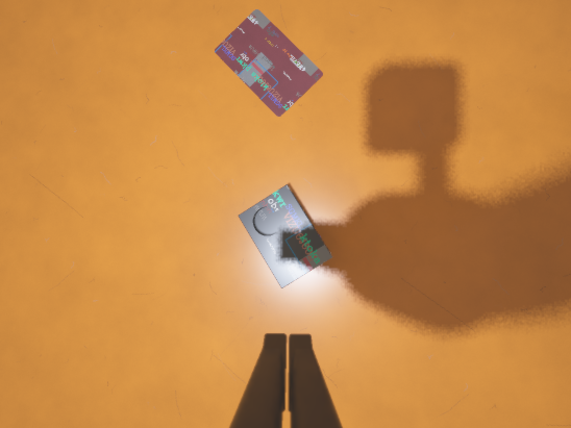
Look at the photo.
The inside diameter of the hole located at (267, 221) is 2.4 centimeters.
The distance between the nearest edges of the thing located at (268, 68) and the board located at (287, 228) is 6.0 centimeters.
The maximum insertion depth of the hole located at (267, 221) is 0.8 centimeters.
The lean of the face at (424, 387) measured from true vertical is 90 deg.
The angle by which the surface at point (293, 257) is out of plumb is 90 deg.
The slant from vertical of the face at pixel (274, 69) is 90 deg.
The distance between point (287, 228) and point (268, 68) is 14.0 centimeters.
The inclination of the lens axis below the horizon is 83 deg.
